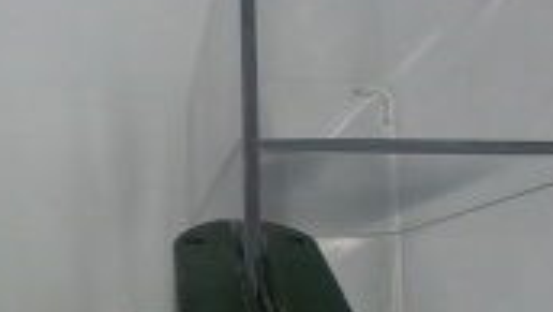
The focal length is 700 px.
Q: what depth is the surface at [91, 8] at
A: about 8.8 in
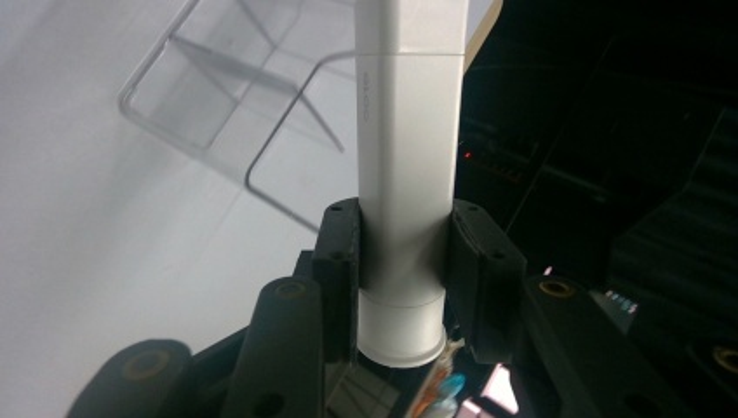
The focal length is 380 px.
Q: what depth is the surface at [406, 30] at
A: about 3.0 in
